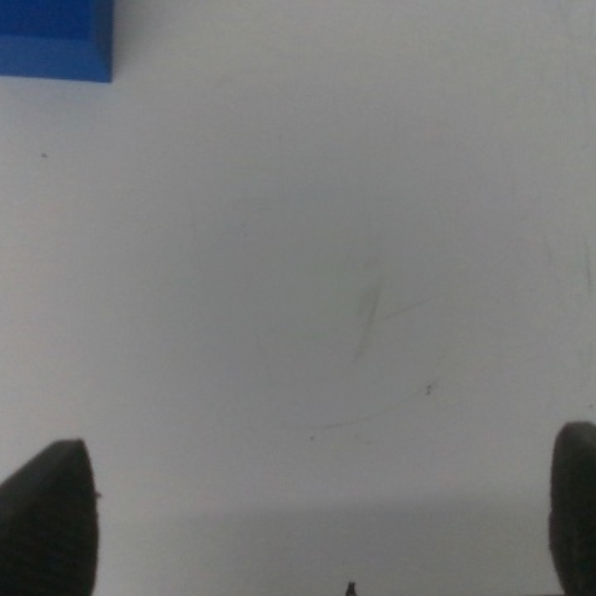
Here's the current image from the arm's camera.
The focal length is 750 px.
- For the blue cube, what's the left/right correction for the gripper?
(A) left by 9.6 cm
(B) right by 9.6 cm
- (A)
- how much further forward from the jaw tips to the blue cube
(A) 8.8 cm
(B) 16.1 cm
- (B)
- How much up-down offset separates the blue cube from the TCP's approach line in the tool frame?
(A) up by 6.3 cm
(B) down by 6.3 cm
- (A)
